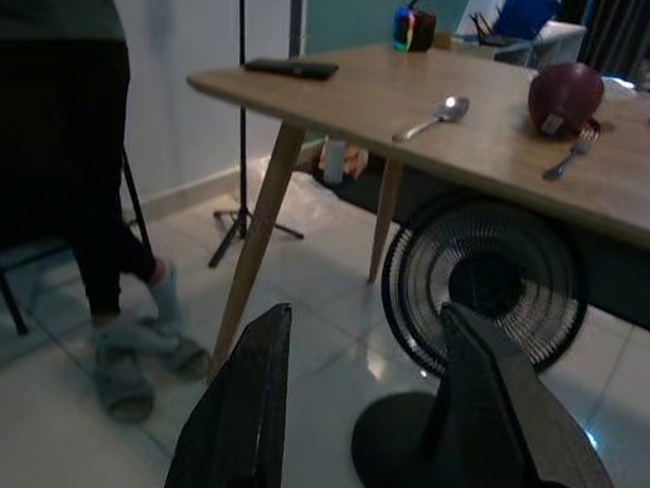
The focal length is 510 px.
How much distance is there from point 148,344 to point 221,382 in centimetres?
117.5

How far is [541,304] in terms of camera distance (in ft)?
2.539

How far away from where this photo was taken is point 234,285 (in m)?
0.990

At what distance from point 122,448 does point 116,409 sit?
90 millimetres

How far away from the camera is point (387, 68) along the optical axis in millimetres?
944

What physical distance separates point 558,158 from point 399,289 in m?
0.329

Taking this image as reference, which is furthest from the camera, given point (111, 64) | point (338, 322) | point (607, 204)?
point (338, 322)

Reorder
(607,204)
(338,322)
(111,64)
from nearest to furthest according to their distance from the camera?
(607,204) → (111,64) → (338,322)

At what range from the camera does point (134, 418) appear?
1.030 m

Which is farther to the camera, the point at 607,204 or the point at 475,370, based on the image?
the point at 607,204

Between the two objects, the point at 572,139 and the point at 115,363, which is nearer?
the point at 572,139

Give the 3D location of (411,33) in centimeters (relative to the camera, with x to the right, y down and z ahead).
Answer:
(18.1, -44.4, 110.4)

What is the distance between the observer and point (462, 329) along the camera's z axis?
3.89 inches

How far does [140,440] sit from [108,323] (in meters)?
0.302

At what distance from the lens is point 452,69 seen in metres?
0.968

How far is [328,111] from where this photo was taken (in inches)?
27.52

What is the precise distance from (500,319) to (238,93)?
0.516m

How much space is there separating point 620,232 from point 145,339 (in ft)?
3.264

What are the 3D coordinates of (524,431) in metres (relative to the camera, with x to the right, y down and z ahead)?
(0.028, 0.026, 0.072)

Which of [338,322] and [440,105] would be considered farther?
[338,322]

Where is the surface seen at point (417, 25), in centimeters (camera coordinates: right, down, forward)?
(19.4, -45.9, 110.3)

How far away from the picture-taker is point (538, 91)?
0.653 m

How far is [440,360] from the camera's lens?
2.665ft
